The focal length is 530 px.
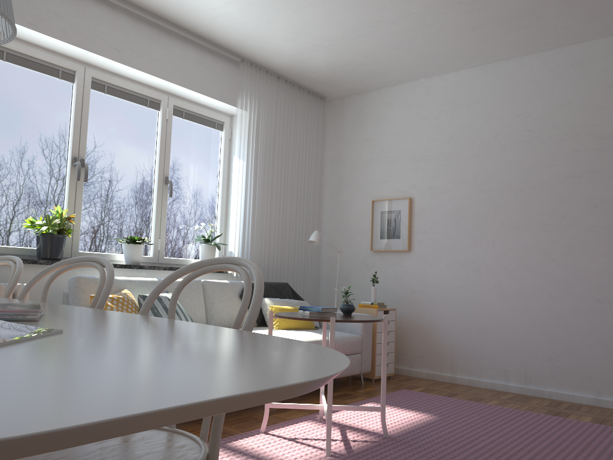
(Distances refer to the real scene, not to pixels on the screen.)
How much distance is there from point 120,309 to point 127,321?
7.57 ft

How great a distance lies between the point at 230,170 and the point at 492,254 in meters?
2.55

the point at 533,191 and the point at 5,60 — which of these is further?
the point at 533,191

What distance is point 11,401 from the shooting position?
384 millimetres

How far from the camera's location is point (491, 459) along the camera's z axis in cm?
266

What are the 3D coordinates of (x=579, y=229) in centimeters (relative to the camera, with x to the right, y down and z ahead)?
(219, -8, 426)

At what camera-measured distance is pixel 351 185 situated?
570cm

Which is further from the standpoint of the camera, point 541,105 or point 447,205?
point 447,205

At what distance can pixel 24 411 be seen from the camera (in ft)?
1.17

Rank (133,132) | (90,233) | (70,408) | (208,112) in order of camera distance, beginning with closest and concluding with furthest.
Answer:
(70,408)
(90,233)
(133,132)
(208,112)

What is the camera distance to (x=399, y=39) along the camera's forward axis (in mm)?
4445

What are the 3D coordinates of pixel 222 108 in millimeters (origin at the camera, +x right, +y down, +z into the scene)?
(-782, -1228, 4971)

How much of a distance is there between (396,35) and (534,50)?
123 centimetres

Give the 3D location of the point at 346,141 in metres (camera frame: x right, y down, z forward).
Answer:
(0.43, -1.07, 5.80)

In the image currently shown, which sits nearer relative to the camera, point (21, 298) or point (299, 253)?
point (21, 298)

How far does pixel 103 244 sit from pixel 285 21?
7.44ft

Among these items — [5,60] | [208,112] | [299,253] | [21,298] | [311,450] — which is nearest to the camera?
[21,298]

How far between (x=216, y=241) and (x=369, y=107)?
217cm

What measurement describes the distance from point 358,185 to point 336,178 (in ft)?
1.05

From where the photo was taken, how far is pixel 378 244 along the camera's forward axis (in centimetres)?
537

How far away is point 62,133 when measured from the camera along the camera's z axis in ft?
12.8

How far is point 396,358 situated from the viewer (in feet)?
17.0

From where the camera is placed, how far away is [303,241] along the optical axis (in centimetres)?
556
